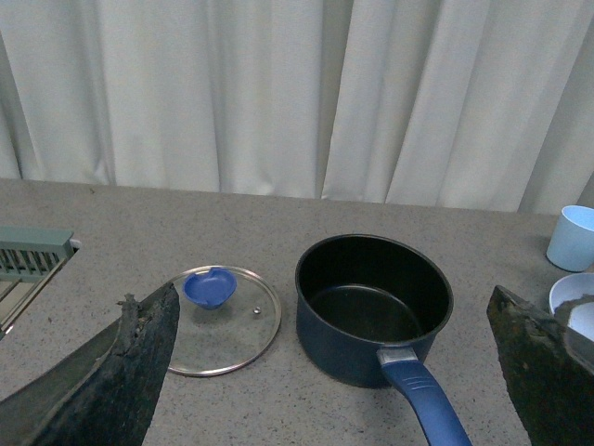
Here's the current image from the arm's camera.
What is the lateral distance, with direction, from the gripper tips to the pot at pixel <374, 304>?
9.1 cm right
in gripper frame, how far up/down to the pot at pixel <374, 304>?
25.8 cm down
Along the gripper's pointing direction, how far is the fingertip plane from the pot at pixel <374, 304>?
approximately 28.8 cm
